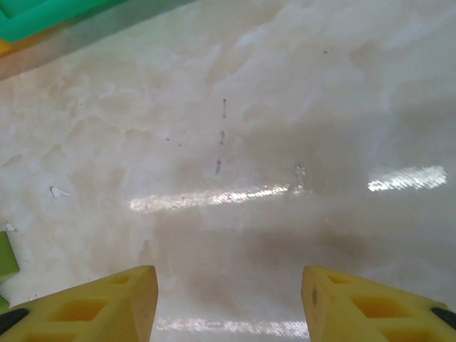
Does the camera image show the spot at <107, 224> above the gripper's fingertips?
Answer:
Yes
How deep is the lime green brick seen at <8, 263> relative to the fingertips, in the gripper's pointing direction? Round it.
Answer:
Around 3 inches
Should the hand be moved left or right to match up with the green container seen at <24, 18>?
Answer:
Left
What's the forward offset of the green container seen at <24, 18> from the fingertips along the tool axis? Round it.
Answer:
Around 4 inches
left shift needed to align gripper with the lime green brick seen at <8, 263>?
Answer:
Yes
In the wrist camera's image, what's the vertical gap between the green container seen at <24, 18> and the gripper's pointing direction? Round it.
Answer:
Up by 3 inches
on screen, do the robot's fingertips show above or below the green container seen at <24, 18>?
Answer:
Below
